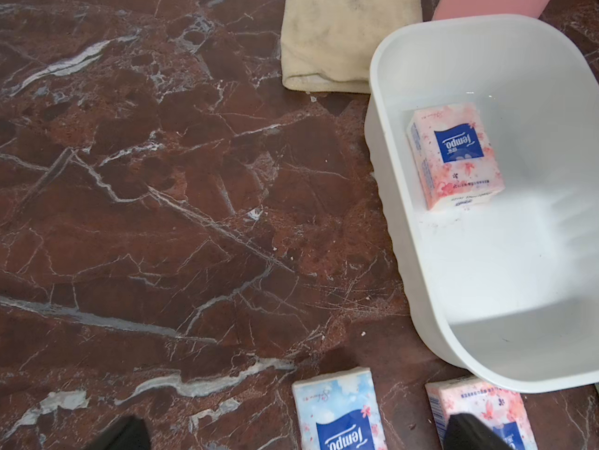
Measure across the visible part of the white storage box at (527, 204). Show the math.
Real size ≈ 24.5 cm
Endpoints: (478, 17), (576, 385)
Apparent size = √((576 − 478)² + (385 − 17)²) = 381 px
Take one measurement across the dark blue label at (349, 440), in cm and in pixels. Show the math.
Real size ≈ 3.2 cm
Endpoints: (320, 447), (371, 436)
Apparent size = √((371 − 320)² + (447 − 436)²) = 52 px
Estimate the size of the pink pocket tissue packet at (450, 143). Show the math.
Real size ≈ 7.7 cm
Endpoints: (440, 107), (468, 203)
Apparent size = √((468 − 440)² + (203 − 107)²) = 100 px
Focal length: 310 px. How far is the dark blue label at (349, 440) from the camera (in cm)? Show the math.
Distance from the camera = focal length × real size / apparent size = 310 × 3.2 / 52 = 19.1 cm
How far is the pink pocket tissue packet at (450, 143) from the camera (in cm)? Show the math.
Distance from the camera = focal length × real size / apparent size = 310 × 7.7 / 100 = 23.9 cm
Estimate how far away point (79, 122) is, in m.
0.276
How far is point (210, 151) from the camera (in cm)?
27.3
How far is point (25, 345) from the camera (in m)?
0.225
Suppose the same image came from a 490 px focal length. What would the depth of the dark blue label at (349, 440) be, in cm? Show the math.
Distance from the camera = focal length × real size / apparent size = 490 × 3.2 / 52 = 30.2 cm
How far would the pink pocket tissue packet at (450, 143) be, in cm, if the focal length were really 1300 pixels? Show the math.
Distance from the camera = focal length × real size / apparent size = 1300 × 7.7 / 100 = 100.1 cm
